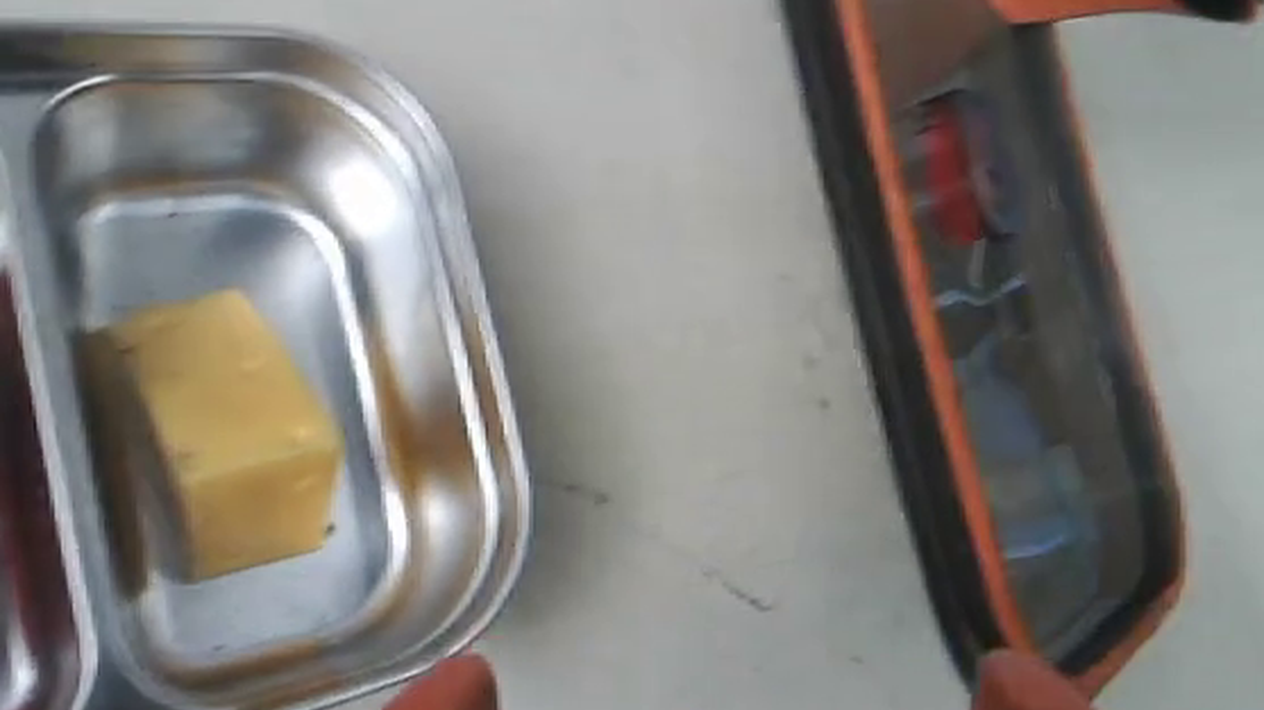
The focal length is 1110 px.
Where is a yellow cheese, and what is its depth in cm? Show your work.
Location: (243, 436)
Opposite edges: (190, 303), (284, 556)
Span in the image = sqrt((284 - 190)**2 + (556 - 303)**2) = 270 px
True span ~ 6.9 cm
Distance from the camera = focal length * true span / span in the image = 1110 * 6.9 / 270 = 28.4 cm
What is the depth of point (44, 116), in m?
0.243
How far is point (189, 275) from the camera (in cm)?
29.6
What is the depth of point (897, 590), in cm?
39.4
